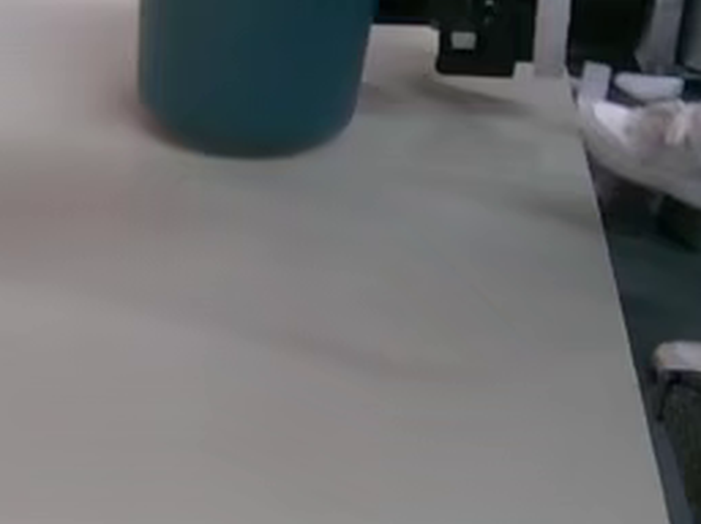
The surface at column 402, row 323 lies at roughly 28 centimeters from the camera.
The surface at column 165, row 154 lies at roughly 34 centimeters from the camera.
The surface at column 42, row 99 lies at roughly 36 centimeters from the camera.
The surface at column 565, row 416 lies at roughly 26 centimeters from the camera.
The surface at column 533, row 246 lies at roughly 33 centimeters from the camera.
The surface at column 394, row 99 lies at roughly 40 centimeters from the camera.
